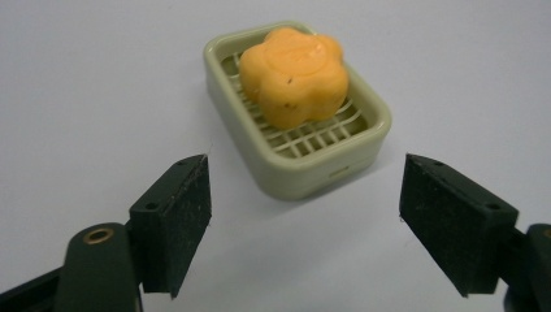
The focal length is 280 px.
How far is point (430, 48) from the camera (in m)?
0.257
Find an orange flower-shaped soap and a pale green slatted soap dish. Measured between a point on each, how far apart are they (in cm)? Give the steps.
Orange flower-shaped soap: pixel (295, 73), depth ~ 15.0 cm
Pale green slatted soap dish: pixel (306, 173), depth ~ 14.8 cm
Gap in the image plane ~ 5.4 cm
Depth gap = 15.0 - 14.8 = 0.2 cm
Distance = sqrt(gap in the image plane**2 + depth gap**2) = sqrt(5.4**2 + 0.2**2) = 5.4 cm
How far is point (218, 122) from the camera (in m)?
0.194
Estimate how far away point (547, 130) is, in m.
0.206
